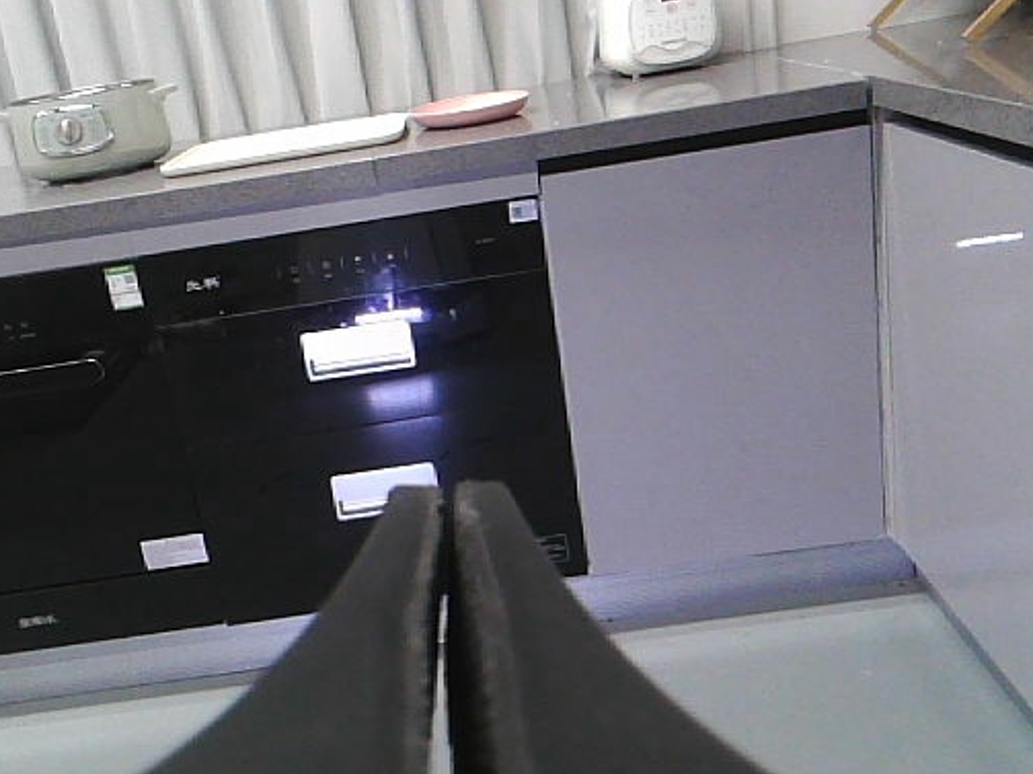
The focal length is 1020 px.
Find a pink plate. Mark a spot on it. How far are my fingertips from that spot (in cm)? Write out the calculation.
Where the fingertips would meet: pixel (451, 561), depth ≈ 12.0 cm
Pink plate: pixel (475, 109), depth ≈ 156.6 cm
Forward = object depth − fingertip depth = 156.6 − 12.0 = 144.6 cm
Right of the fingertips ≈ 3.9 cm
Down from the fingertips ≈ -33.5 cm
Total distance = √(forward² + right² + down²) = √(144.6² + 3.9² + (-33.5)²) = 148.5 cm
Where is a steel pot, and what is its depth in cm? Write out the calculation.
Position in the image: (77, 132)
Opposite edges: (14, 143), (166, 118)
Span in pixels = √((166 − 14)² + (143 − 118)²) = 154 px
Actual span ≈ 24.0 cm
Distance = focal length × actual span ÷ span in pixels = 1020 × 24.0 ÷ 154 = 159.0 cm
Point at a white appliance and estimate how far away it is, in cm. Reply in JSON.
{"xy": [658, 9], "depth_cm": 177.7}
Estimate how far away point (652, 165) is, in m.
1.433
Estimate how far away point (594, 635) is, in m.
0.085
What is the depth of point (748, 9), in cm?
196.1
